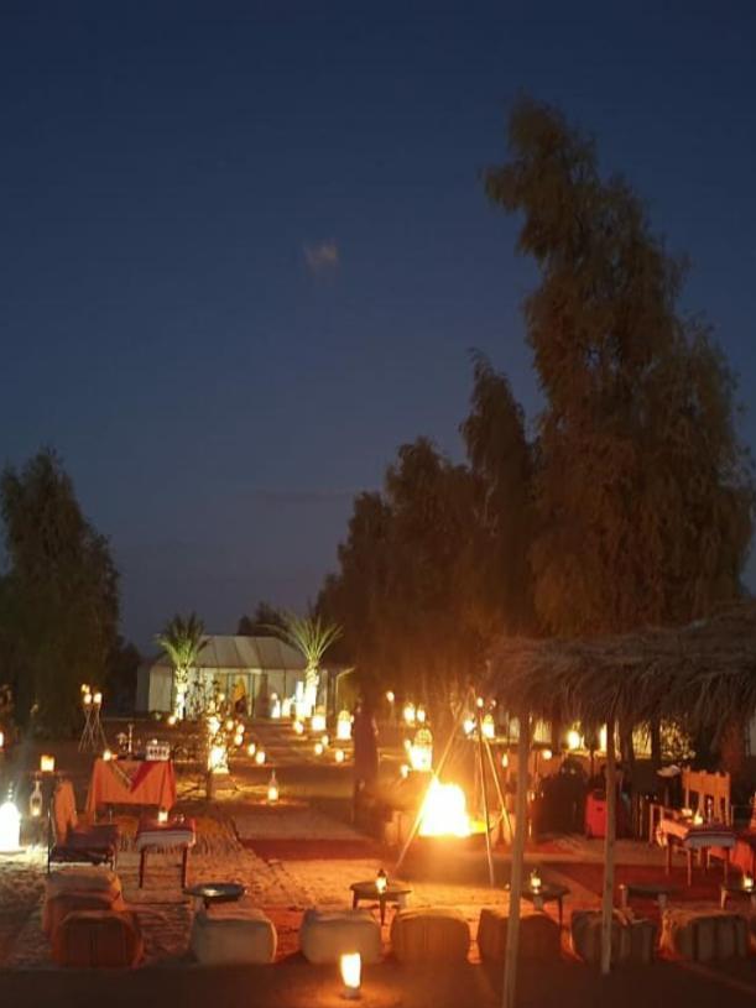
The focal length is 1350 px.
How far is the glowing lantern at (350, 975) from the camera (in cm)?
785.9
